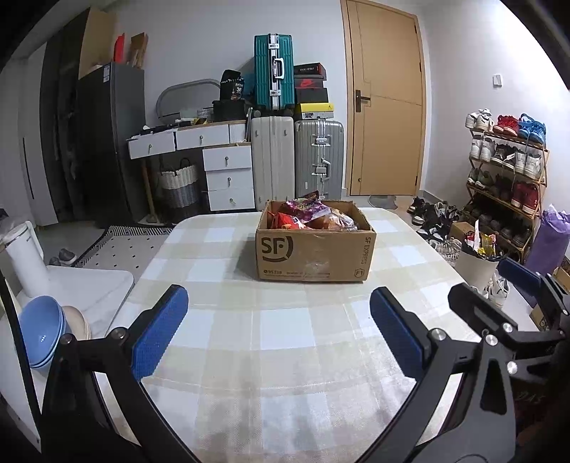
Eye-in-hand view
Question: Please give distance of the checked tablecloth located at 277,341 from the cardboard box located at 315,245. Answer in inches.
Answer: Approximately 7.2 inches

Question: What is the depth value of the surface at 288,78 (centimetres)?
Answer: Approximately 159.5 centimetres

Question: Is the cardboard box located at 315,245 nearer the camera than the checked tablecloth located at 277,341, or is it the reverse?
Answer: The checked tablecloth

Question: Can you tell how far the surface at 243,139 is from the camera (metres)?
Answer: Approximately 1.643 metres

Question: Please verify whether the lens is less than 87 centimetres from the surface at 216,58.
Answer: No

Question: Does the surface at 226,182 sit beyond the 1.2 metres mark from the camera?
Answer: Yes

